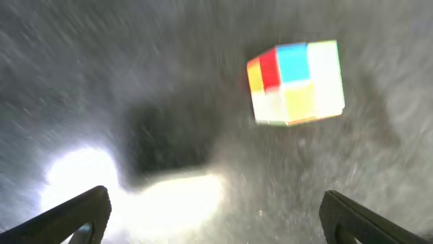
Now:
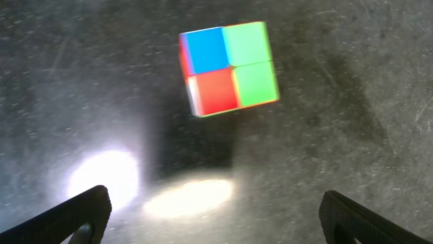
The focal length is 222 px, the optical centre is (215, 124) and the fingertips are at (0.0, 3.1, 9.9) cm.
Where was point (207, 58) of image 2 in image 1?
[294, 71]
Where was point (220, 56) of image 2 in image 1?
[303, 70]
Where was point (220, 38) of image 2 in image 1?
[305, 54]
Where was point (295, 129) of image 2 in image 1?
[334, 135]
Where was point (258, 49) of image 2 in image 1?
[331, 66]
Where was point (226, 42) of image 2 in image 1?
[309, 58]
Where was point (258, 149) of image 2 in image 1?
[305, 152]
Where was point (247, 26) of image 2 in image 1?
[325, 44]
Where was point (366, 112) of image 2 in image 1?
[386, 123]
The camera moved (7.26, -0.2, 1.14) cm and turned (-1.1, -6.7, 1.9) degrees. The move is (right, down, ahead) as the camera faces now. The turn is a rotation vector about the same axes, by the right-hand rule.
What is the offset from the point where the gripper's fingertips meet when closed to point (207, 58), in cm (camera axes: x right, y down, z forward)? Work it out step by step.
In image 1: (294, 71)
Lens distortion: small
Without the rotation = (294, 71) rotated by (1.1, 6.7, -1.9) degrees = (323, 60)
Parallax in x = 323 - 207 = 116 px
Pixels from centre = 323 - 215 = 108 px
Depth = (focal length * move right - pixels from centre * move ahead) / parallax = (222 * 7.26 - 108 * 1.14) / 116 = (1611.72 - 123.12) / 116 = 1488.6 / 116 = 12.8 cm
Right of the camera = (x - centre x) * depth / focal length = (207 - 215) * 12.8 / 222 = -0.5 cm
Down from the camera = (y - centre y) * depth / focal length = (58 - 124) * 12.8 / 222 = -3.8 cm
From the fingertips = (right, down, depth) - fingertips = (-0.5, -3.8, 12.8) - (0.0, 3.1, 9.9) = (-0.5, -6.9, 2.9) cm
If I closed now, would that point be between the fingertips? no
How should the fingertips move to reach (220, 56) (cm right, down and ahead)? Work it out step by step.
In image 1: (303, 70)
Lens distortion: small
Without the rotation = (303, 70) rotated by (1.1, 6.7, -1.9) degrees = (333, 59)
Parallax in x = 333 - 220 = 113 px
Pixels from centre = 333 - 215 = 118 px
Depth = (focal length * move right - pixels from centre * move ahead) / parallax = (222 * 7.26 - 118 * 1.14) / 113 = (1611.72 - 134.52) / 113 = 1477.2 / 113 = 13.1 cm
Right of the camera = (x - centre x) * depth / focal length = (220 - 215) * 13.1 / 222 = 0.3 cm
Down from the camera = (y - centre y) * depth / focal length = (56 - 124) * 13.1 / 222 = -4.0 cm
From the fingertips = (right, down, depth) - fingertips = (0.3, -4.0, 13.1) - (0.0, 3.1, 9.9) = (0.3, -7.1, 3.2) cm
If I closed now, would that point be between the fingertips? no
